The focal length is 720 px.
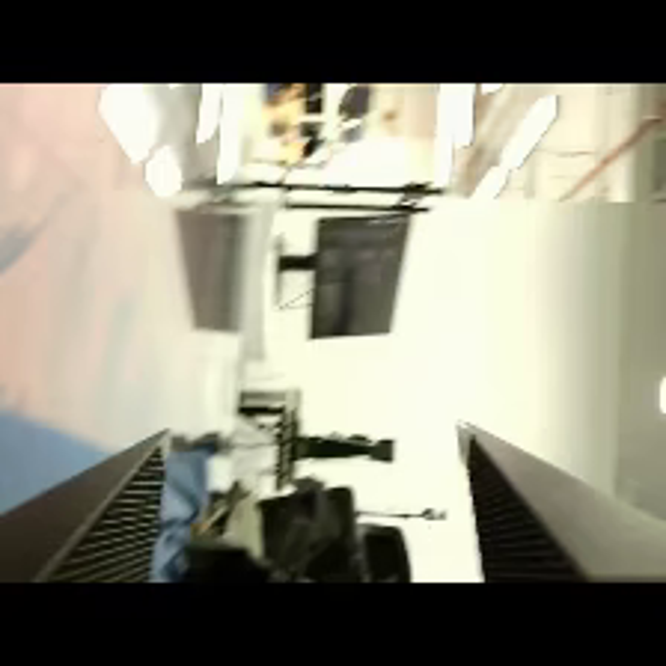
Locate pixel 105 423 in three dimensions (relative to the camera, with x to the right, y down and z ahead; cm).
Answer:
(-17.3, 6.7, 60.5)

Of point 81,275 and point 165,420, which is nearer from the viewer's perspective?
point 81,275

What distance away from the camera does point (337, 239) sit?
261.7 centimetres

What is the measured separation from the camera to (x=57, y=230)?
46.6 cm

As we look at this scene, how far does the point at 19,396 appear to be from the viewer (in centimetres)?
43.5

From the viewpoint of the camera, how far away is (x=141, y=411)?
0.71 meters

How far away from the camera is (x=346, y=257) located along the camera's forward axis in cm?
268.2

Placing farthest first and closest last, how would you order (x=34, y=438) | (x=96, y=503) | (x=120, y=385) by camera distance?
1. (x=120, y=385)
2. (x=34, y=438)
3. (x=96, y=503)

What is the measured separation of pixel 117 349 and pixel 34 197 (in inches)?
8.41

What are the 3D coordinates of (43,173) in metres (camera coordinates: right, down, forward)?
(-0.163, -0.104, 0.434)

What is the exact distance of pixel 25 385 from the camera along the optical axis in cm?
44.2

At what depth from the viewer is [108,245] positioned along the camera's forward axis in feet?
1.86

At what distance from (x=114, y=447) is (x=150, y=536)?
1.812 feet

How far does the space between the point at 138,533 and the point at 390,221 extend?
2565mm

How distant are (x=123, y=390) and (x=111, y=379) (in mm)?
41

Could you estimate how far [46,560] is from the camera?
99 millimetres

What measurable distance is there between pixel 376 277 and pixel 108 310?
2244 millimetres

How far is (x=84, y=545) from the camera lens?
0.337 ft

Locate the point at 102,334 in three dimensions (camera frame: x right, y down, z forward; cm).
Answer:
(-16.8, -0.8, 57.6)

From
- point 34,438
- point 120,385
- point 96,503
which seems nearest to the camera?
point 96,503

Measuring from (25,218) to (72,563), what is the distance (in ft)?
1.19

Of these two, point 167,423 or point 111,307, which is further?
point 167,423
